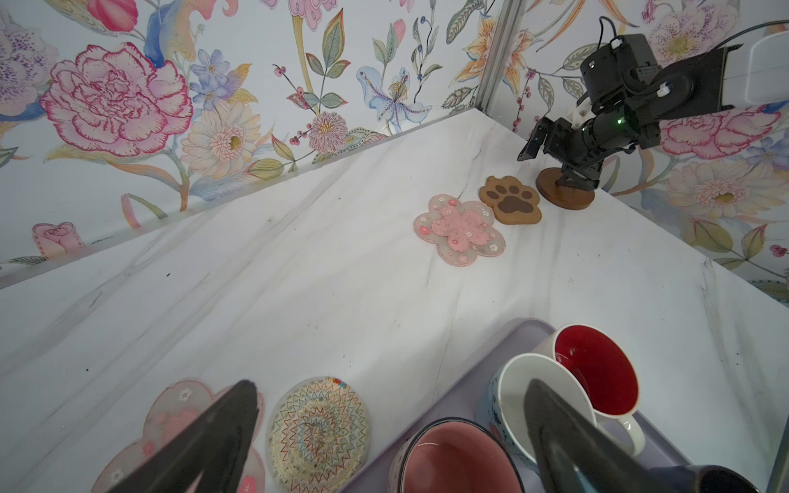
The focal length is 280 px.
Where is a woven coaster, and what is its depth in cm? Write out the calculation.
Location: (318, 431)
Endpoints: (268, 434), (370, 434)
Apparent size = 370 - 268 = 102 px
Physical size ≈ 10.8 cm
Distance from the camera = focal length · physical size / apparent size = 280 · 10.8 / 102 = 29.6 cm
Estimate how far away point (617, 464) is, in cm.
6.1
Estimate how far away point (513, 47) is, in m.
0.681
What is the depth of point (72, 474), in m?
0.265
